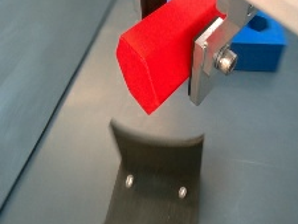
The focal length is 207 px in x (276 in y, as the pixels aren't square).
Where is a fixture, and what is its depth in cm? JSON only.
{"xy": [154, 196], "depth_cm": 28.2}
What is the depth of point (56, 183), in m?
0.307
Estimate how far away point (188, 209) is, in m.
0.271
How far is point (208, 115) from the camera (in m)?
0.352
